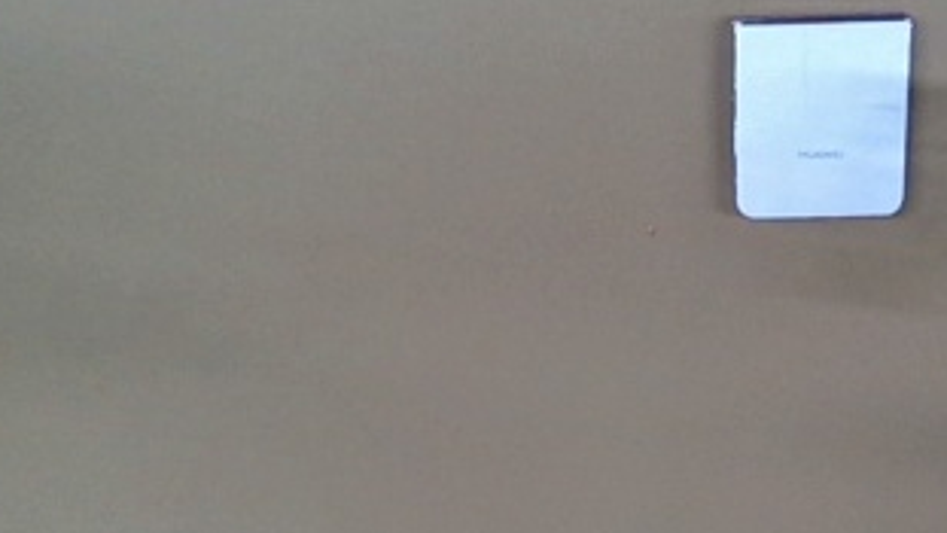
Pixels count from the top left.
Which side of the image centre has room free of the phone, left or right?
Answer: left
For the phone to be deleted by the crop, which half of the frame should be trimmed off, left or right?
Answer: right
